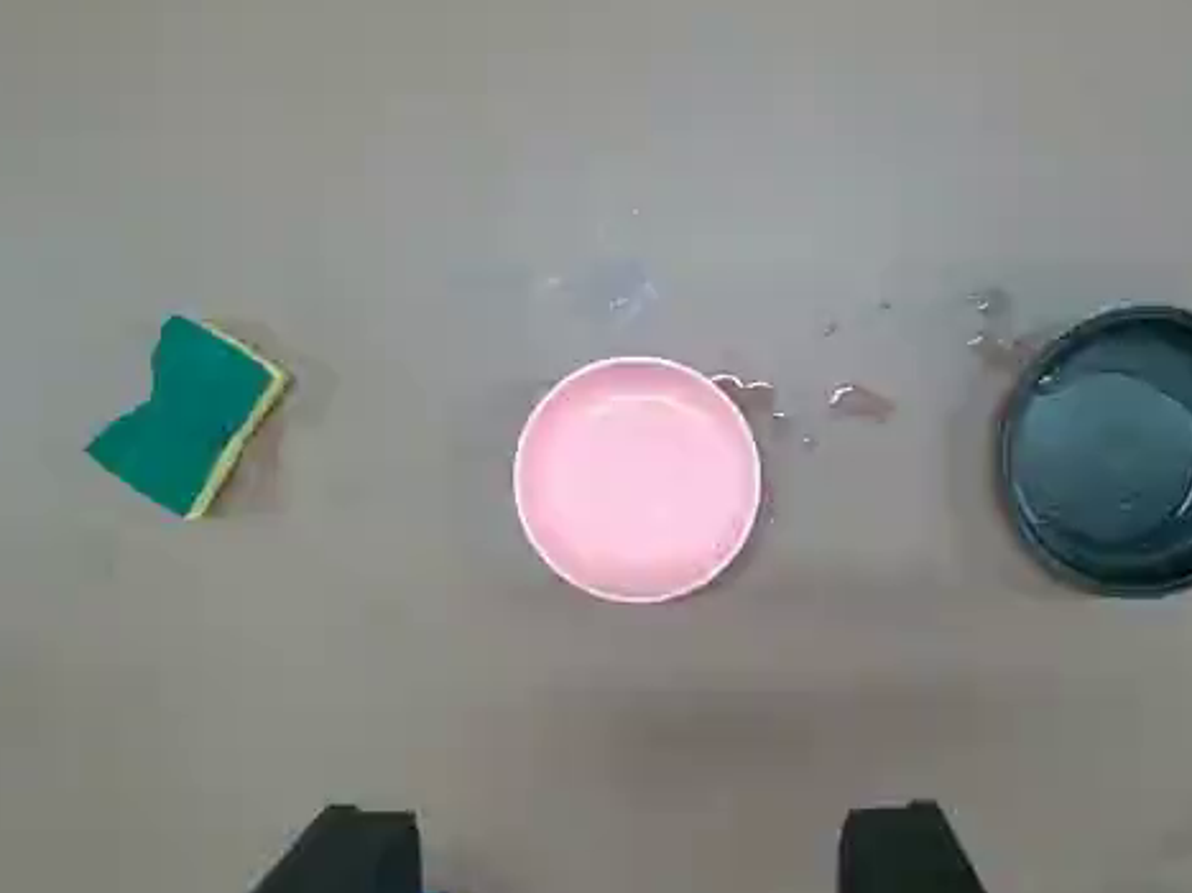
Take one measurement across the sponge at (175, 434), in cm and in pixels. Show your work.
True size ≈ 10.5 cm
Edges: (141, 490), (234, 340)
Size in pixels = √((234 - 141)² + (490 - 340)²) = 176 px
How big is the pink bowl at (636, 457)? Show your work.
True size ≈ 13.7 cm
Edges: (514, 479), (759, 479)
Size in pixels = 759 - 514 = 245 px
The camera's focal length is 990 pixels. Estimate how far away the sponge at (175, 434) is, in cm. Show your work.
Depth = focal length × true size / size in pixels = 990 × 10.5 / 176 = 59.1 cm
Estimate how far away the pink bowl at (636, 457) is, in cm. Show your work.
Depth = focal length × true size / size in pixels = 990 × 13.7 / 245 = 55.4 cm
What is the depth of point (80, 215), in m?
0.586
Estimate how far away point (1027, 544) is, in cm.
59.0
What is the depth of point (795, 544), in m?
0.595
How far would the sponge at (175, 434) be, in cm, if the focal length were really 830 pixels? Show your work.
Depth = focal length × true size / size in pixels = 830 × 10.5 / 176 = 49.5 cm
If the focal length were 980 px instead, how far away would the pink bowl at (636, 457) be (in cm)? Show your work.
Depth = focal length × true size / size in pixels = 980 × 13.7 / 245 = 54.8 cm
